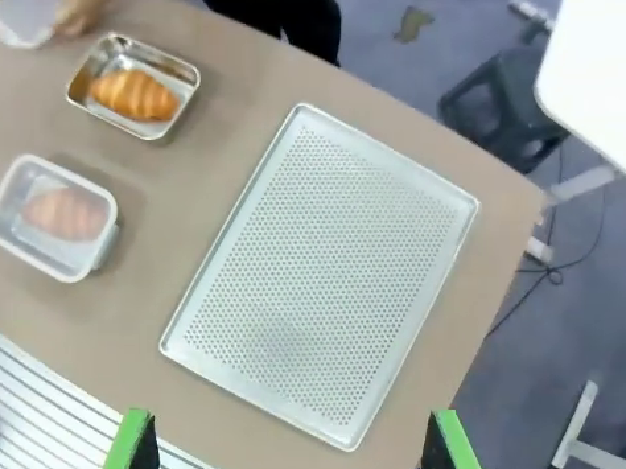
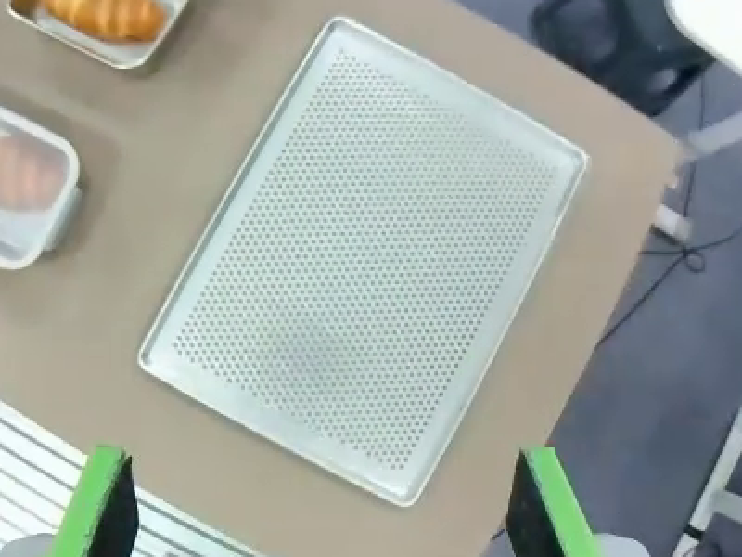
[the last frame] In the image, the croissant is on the left.
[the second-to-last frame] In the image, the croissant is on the left.
